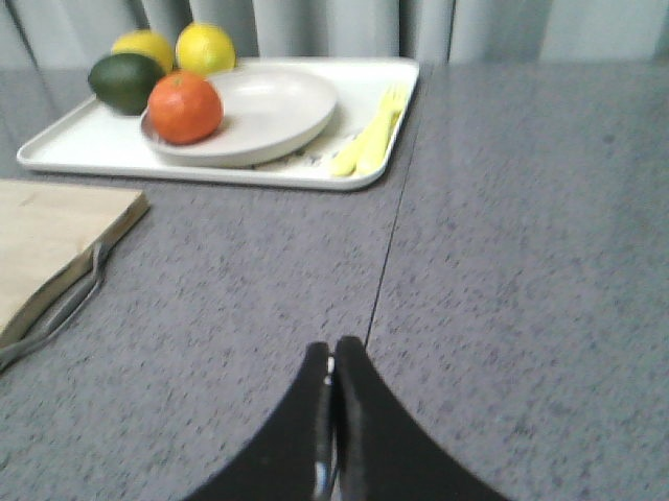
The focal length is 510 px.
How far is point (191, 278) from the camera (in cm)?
36.4
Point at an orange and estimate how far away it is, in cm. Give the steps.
Location: (184, 103)
Endpoints: (167, 76), (201, 139)
Apparent size = sqrt((201 - 167)**2 + (139 - 76)**2) = 72 px
Actual size ~ 6.7 cm
Distance = focal length * actual size / apparent size = 510 * 6.7 / 72 = 47.5 cm
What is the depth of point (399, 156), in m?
0.479
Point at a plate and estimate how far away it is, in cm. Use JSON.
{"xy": [277, 109], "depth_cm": 58.2}
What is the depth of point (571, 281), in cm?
33.0
